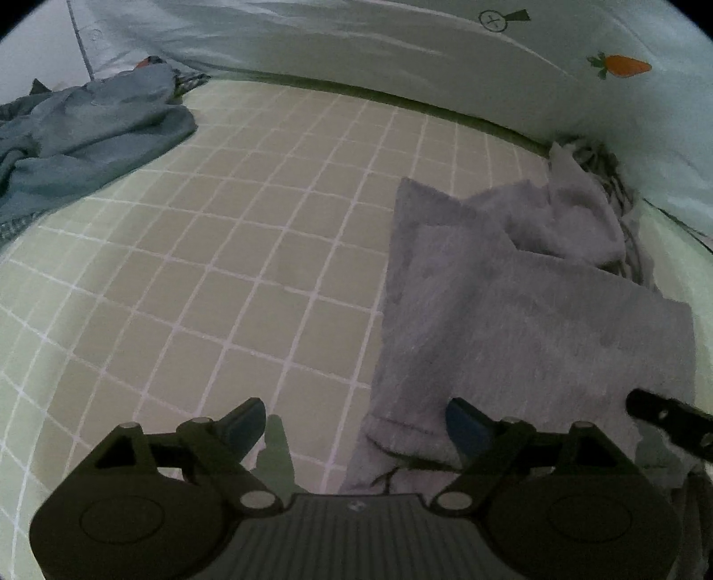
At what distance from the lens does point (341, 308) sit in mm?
209

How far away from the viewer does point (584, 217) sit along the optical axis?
210mm

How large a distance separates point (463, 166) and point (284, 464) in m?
0.315

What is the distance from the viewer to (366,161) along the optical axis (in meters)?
0.289

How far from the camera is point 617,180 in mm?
298

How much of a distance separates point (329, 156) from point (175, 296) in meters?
0.192

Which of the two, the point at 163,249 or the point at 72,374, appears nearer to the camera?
the point at 72,374

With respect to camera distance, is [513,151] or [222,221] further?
[513,151]

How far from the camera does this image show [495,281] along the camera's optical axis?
198 mm

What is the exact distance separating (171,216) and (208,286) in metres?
0.089

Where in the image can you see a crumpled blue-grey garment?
(89, 130)

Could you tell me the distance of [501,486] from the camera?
6.4 centimetres

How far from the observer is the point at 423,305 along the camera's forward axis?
0.607 feet

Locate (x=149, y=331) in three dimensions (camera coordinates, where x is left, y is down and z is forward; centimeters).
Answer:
(13.5, 0.6, 18.7)

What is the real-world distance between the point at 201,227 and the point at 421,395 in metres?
0.202

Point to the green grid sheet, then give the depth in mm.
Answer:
(222,267), 216 mm

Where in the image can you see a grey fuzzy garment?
(512, 312)

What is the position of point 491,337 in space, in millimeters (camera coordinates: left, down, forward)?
(-80, 8, 186)

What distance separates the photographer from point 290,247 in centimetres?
22.9
